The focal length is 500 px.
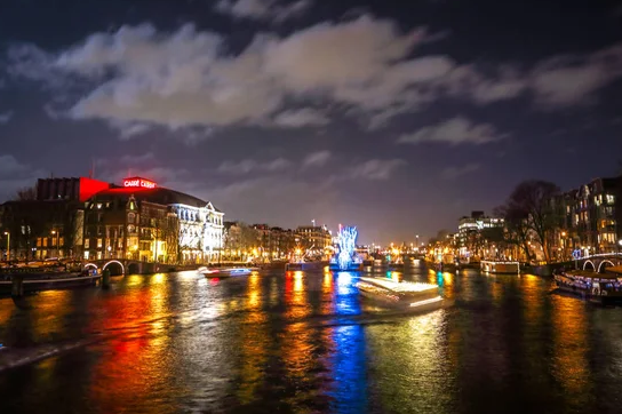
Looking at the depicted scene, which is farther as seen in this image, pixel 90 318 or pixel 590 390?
pixel 90 318

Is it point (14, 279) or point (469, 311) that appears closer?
point (469, 311)

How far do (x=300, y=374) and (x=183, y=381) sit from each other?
13.2 ft

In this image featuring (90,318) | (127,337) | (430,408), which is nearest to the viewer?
(430,408)

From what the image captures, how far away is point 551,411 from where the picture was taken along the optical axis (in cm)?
1367

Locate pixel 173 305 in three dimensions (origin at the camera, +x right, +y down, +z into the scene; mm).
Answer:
(-11782, 8468, 42657)

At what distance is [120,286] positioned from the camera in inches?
2782

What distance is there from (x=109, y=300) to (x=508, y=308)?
1455 inches

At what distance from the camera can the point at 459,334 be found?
2633 cm

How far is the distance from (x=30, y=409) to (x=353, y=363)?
11.0 metres

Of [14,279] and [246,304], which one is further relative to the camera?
[14,279]

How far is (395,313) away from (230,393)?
21195mm

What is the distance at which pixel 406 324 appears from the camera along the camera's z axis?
3002 cm

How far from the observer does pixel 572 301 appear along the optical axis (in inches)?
1812

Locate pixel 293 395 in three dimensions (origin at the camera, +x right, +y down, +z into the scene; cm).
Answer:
(-54, 570, 1517)

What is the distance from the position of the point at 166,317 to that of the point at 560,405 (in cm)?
2692

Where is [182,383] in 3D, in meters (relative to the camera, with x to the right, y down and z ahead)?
(-4.27, 5.86, 16.58)

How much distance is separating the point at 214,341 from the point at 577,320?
23.4m

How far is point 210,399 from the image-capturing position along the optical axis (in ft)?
48.4

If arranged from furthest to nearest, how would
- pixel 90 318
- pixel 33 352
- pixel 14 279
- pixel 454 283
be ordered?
pixel 454 283, pixel 14 279, pixel 90 318, pixel 33 352

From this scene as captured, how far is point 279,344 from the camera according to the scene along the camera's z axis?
23.6 m

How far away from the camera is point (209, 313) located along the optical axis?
1445 inches

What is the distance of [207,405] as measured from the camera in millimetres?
14157
